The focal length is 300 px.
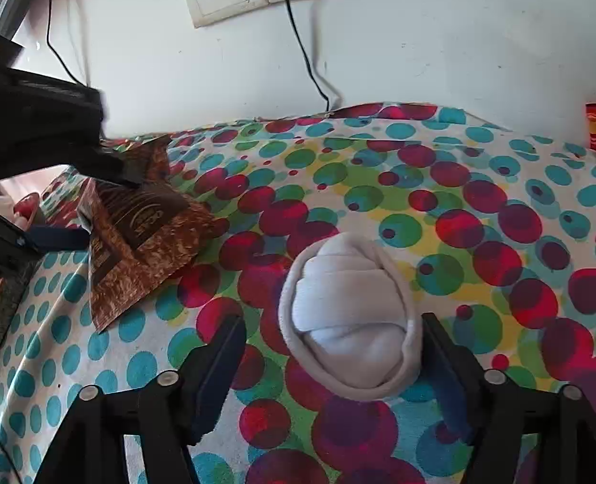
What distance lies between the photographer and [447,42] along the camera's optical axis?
169mm

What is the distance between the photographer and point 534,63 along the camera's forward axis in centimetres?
14.4

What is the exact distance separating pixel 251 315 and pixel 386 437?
8.8 cm

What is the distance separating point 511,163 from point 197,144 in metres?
0.294

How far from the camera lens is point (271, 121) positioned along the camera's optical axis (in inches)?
11.30

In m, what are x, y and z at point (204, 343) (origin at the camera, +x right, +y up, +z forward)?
(-0.050, -0.053, 0.143)

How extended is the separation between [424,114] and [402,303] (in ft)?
0.629

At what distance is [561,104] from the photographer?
154 millimetres

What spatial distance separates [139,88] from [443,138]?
0.361 meters

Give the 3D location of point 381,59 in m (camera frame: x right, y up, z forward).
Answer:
(0.065, 0.152, 0.204)

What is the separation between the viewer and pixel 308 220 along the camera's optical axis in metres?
0.181

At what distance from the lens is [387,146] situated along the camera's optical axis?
210 mm

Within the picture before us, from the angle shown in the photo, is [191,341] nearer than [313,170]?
Yes

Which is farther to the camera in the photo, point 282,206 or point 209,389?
point 282,206

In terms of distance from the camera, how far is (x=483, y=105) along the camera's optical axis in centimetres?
19.6

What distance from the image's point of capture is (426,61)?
0.190 metres

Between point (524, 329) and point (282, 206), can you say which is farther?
point (282, 206)
